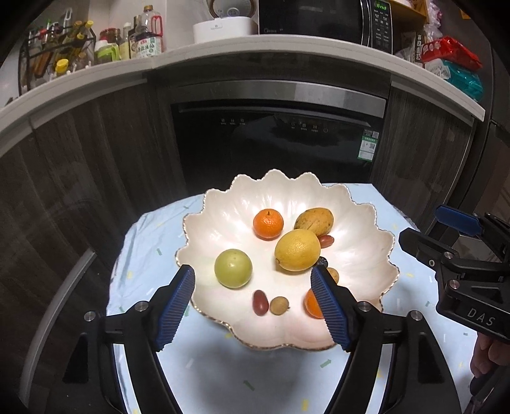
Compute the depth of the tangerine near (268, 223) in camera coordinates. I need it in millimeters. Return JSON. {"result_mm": 287}
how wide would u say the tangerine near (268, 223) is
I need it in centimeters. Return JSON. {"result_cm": 4.7}
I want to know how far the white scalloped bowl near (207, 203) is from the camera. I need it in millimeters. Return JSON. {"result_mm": 285}
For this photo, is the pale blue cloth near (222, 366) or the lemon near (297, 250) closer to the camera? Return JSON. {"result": "pale blue cloth"}
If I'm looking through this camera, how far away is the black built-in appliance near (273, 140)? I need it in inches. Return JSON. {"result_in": 19.3}
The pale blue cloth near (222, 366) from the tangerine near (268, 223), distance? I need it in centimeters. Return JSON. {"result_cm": 20.3}
